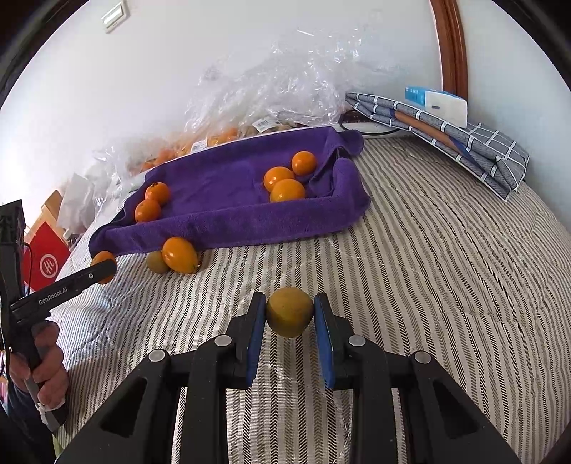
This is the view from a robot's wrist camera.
* **yellow-green fruit pixel:** (290, 312)
* **the spot at (329, 257) camera distance:** 17 cm
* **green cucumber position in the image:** no green cucumber in view
* **the spot at (274, 207) observed depth:** 17 cm
